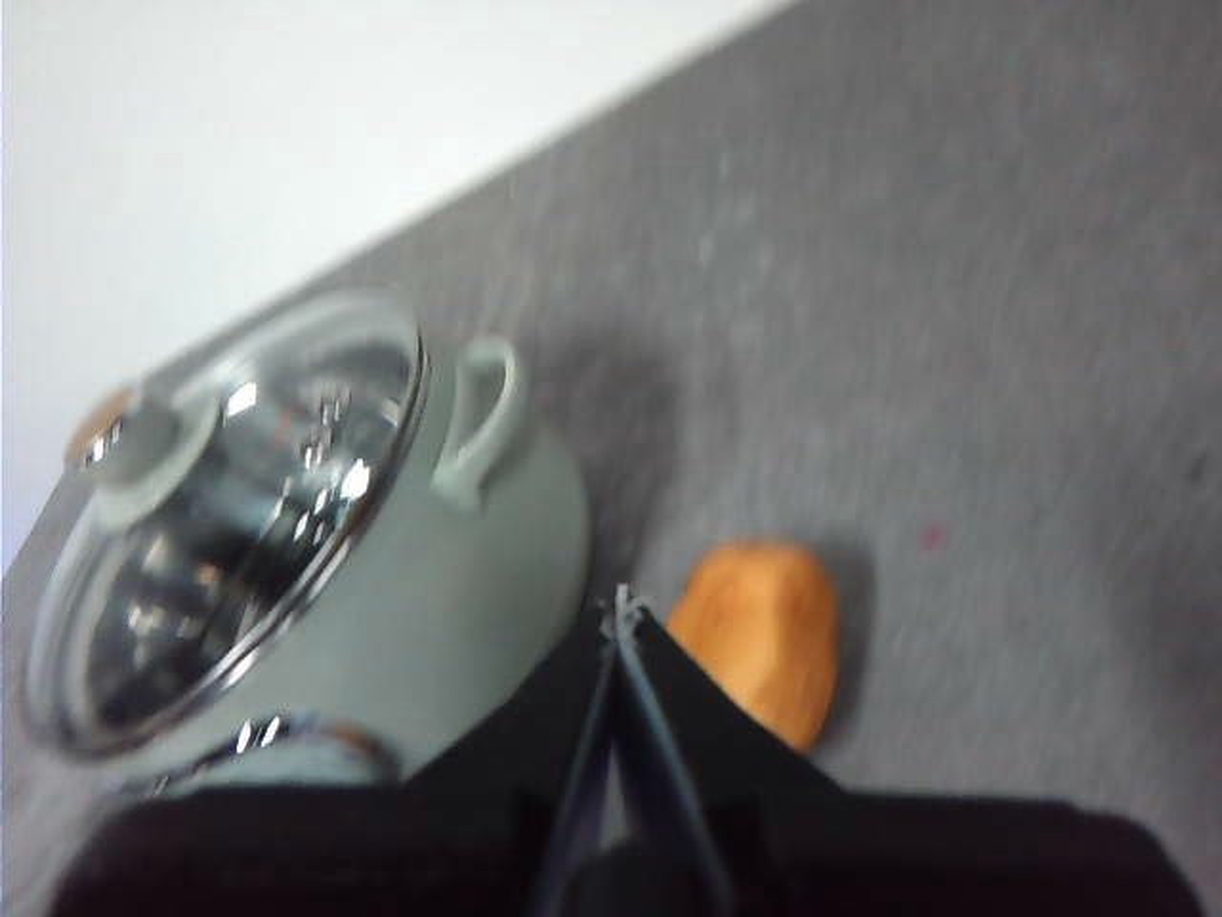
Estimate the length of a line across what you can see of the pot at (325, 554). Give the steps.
True span ~ 24.2 cm
Edges: (65, 549), (586, 524)
Span in the image = sqrt((586 - 65)**2 + (549 - 524)**2) = 522 px
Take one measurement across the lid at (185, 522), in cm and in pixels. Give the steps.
True span ~ 22.7 cm
Edges: (29, 695), (389, 299)
Span in the image = sqrt((389 - 29)**2 + (695 - 299)**2) = 535 px
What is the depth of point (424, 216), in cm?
83.3
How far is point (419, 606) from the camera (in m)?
0.325
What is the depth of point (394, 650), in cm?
32.1
